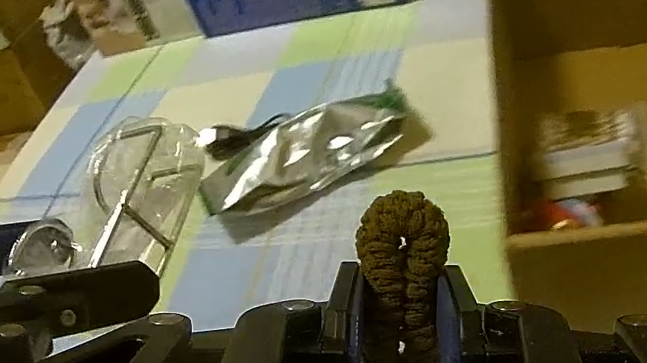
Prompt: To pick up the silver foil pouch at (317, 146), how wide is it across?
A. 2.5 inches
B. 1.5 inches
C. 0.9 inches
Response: A.

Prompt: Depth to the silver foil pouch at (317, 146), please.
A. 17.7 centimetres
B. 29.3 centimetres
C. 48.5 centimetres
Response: C.

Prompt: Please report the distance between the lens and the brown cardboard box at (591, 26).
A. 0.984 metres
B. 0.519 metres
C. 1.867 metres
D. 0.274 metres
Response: B.

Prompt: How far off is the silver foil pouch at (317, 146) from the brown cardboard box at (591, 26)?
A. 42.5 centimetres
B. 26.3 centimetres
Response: B.

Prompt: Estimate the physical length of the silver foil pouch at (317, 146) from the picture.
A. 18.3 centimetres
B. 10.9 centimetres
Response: A.

